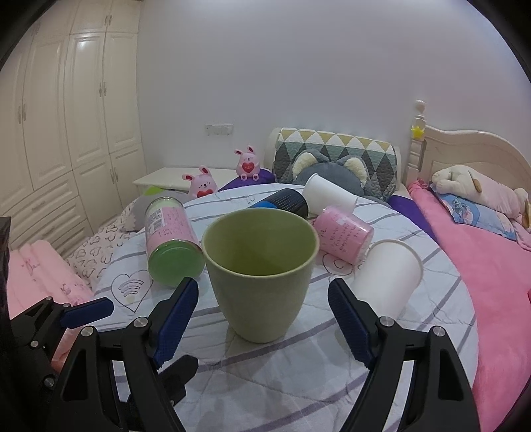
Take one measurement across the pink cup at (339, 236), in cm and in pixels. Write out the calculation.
True size ≈ 5.6 cm
Opposite edges: (331, 254), (351, 214)
Size in pixels = √((351 − 331)² + (254 − 214)²) = 45 px
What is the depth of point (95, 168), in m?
1.227
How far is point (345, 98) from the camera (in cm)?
90.6
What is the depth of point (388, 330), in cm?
6.4
